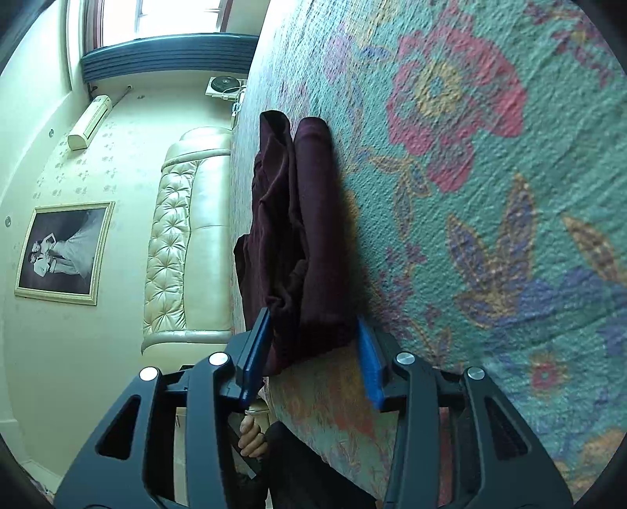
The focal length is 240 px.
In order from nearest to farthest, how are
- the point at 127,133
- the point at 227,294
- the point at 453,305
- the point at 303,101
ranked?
the point at 453,305
the point at 303,101
the point at 227,294
the point at 127,133

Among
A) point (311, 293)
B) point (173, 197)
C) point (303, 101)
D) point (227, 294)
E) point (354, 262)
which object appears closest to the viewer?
point (311, 293)

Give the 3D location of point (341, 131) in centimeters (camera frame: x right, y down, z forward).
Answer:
(2.0, -8.2, 15.1)

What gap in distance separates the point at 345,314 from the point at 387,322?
21 millimetres

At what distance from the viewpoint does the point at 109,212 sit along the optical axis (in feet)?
4.870

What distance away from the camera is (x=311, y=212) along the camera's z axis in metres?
0.133

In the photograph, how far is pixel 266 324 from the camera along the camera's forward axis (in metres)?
0.110

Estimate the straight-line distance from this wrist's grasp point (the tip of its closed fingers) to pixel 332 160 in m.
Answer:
0.105

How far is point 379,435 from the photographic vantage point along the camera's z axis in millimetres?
101

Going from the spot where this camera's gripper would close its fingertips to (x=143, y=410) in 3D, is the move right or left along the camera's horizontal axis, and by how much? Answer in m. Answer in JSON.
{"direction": "left", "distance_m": 0.051}

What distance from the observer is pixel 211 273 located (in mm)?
1244

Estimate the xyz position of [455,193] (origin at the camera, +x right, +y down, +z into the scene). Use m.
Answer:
(0.048, -0.020, 0.070)

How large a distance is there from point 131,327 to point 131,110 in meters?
2.505

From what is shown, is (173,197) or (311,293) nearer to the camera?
(311,293)

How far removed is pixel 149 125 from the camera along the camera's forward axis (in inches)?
75.06

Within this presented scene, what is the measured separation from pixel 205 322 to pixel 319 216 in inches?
47.22

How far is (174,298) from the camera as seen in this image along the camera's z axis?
1170 mm

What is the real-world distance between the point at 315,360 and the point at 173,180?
176.6 cm

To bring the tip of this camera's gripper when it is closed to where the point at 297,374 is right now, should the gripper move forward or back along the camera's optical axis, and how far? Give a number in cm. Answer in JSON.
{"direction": "forward", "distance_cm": 10.9}

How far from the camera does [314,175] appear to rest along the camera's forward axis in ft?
0.465

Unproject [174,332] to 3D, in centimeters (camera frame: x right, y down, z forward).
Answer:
(-71.5, 41.3, 107.7)

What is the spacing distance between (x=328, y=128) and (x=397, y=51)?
8.7 centimetres

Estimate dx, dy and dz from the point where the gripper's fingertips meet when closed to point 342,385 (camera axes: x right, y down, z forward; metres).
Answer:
(0.019, 0.053, 0.017)

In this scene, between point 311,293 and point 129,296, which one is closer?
point 311,293

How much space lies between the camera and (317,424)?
0.607 feet

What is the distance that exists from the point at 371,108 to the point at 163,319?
137.4cm
